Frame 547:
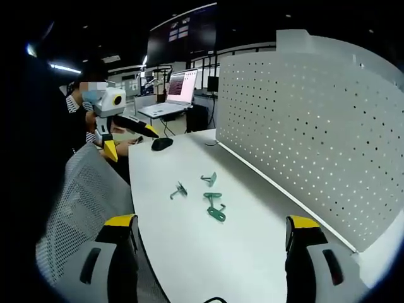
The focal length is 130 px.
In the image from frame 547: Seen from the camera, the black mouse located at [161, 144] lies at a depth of 522 mm.
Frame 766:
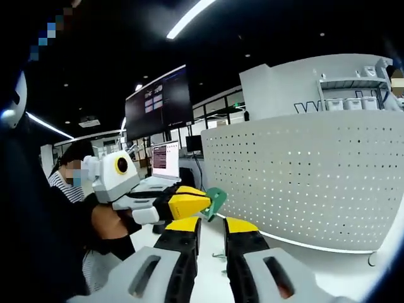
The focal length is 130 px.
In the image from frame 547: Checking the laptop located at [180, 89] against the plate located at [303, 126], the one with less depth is the plate.
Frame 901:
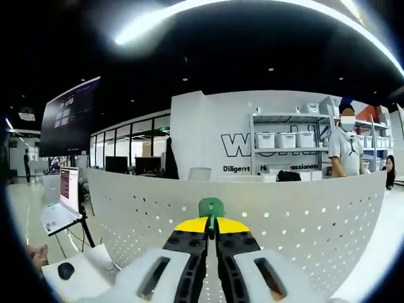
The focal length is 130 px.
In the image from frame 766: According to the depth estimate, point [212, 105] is 4534 mm from the camera.
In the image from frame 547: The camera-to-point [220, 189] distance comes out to 348 mm.
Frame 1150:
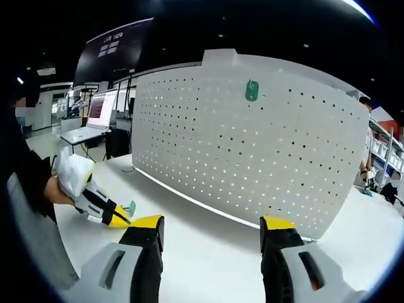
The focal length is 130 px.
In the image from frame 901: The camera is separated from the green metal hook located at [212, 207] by 120 mm.
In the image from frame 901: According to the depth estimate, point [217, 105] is 2716 mm from the camera.
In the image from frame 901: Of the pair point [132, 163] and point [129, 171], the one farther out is point [132, 163].
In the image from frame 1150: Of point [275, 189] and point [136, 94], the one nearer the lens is point [275, 189].
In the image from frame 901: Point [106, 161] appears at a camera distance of 2093 mm.
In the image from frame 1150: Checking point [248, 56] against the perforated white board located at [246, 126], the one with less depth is the perforated white board located at [246, 126].
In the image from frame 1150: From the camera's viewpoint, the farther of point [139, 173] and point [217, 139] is point [139, 173].
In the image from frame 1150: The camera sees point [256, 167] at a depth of 273 mm.
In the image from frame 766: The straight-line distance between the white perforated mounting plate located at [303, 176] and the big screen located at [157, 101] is 788 mm.
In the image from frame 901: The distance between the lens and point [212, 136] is 2721 mm.
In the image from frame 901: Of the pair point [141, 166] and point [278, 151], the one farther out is point [141, 166].
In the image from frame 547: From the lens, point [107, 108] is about 221 mm away.
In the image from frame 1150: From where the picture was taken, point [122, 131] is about 2150 mm away.
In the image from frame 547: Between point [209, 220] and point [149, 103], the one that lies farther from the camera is point [149, 103].
